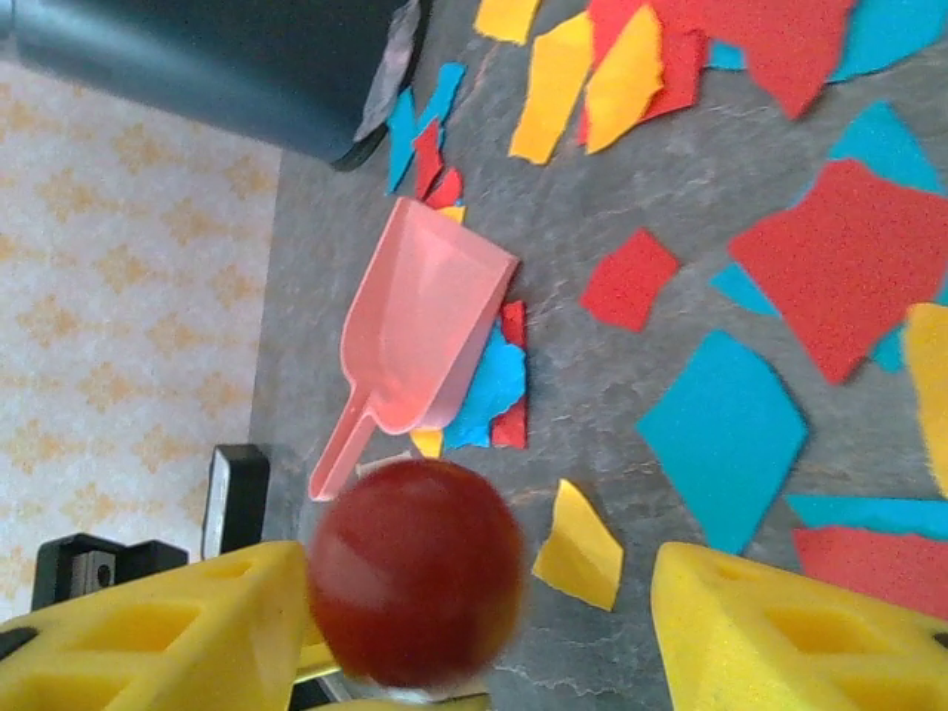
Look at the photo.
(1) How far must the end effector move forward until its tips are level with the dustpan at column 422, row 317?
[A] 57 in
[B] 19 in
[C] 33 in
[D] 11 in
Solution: [D] 11 in
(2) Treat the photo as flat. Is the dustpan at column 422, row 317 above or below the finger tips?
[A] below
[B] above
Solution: [B] above
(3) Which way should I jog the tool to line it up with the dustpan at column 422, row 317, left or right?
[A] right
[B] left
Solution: [B] left
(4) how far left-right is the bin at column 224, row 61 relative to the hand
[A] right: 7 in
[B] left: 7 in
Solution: [B] left: 7 in
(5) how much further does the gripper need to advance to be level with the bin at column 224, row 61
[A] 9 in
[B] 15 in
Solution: [B] 15 in
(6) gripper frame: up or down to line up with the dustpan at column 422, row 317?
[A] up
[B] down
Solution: [B] down
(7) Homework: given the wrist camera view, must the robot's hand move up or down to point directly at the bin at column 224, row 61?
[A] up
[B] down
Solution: [A] up
